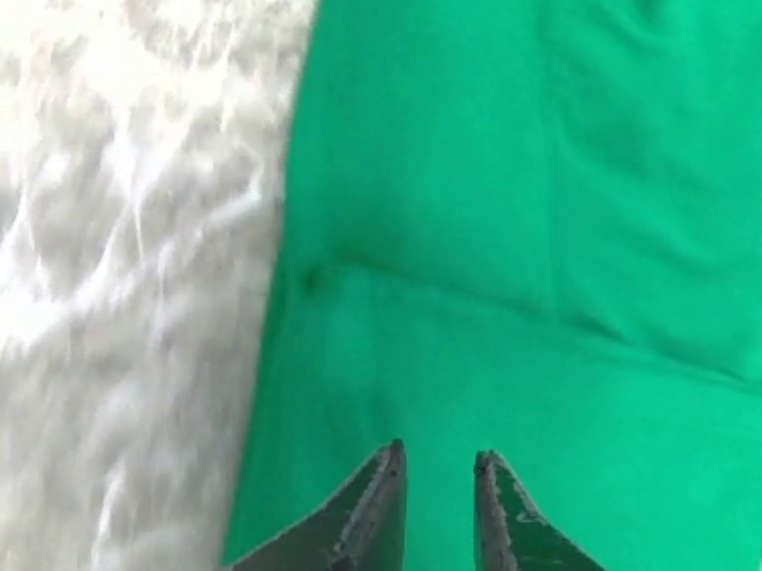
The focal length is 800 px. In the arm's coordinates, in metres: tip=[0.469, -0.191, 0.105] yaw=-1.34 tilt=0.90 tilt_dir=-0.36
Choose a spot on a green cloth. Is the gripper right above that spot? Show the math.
Green cloth: pixel (569, 122)
Spot straight below the gripper: (275, 393)
Offset right in the picture ≈ 0.095 m
Offset up in the picture ≈ 0.077 m
Picture right, in the arm's axes = (cos(yaw), sin(yaw)) = (cos(-1.34), sin(-1.34)) = (0.229, -0.973)
Picture up, in the arm's axes = (-sin(yaw), cos(yaw)) = (0.973, 0.229)
Move = offset right * picture right + offset up * picture up = 0.095 * (0.229, -0.973) + 0.077 * (0.973, 0.229) = (0.097, -0.075) m
Goal = tip + move = (0.469, -0.191) + (0.097, -0.075) = (0.566, -0.266) m
Distance to move = sqrt(0.097^2 + (-0.075)^2) = 0.123 m
Lined up (within 0.02 m)? 0.123 >= 0.02, so no
